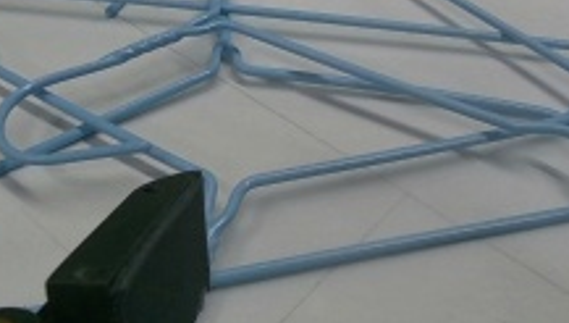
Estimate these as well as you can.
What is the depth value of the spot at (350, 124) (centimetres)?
Roughly 22.5 centimetres from the viewpoint.

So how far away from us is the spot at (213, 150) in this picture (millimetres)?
About 219 millimetres from the camera.

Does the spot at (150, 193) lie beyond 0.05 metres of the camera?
yes

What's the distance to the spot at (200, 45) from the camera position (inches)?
The depth is 10.4 inches.

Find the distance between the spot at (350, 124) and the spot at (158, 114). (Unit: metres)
Looks like 0.076 metres.

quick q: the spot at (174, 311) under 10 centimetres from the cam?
yes

